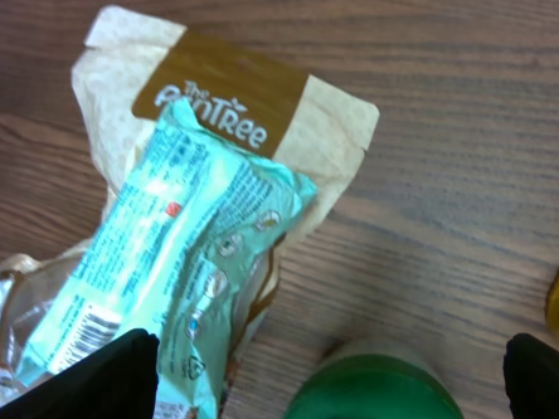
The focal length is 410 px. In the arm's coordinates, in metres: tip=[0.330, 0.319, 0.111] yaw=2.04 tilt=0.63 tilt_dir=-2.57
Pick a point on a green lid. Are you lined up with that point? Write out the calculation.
Green lid: at (370, 394)
Where the gripper would land if it went straight down: (357, 316)
Gap right in the picture: about 0.007 m
Gap up in the picture: about -0.016 m
Picture right, in the arm's axes = (cos(yaw), sin(yaw)) = (cos(2.04), sin(2.04)) = (-0.452, 0.892)
Picture up, in the arm's axes = (-sin(yaw), cos(yaw)) = (-0.892, -0.452)
Move = gap right * picture right + gap up * picture up = 0.007 * (-0.452, 0.892) + (-0.016) * (-0.892, -0.452) = (0.011, 0.013) m
Goal = tip + move = (0.330, 0.319) + (0.011, 0.013) = (0.341, 0.332) m
Length of the move = sqrt(0.011^2 + 0.013^2) = 0.017 m
Lined up (within 0.02 m)? 0.017 < 0.02, so yes
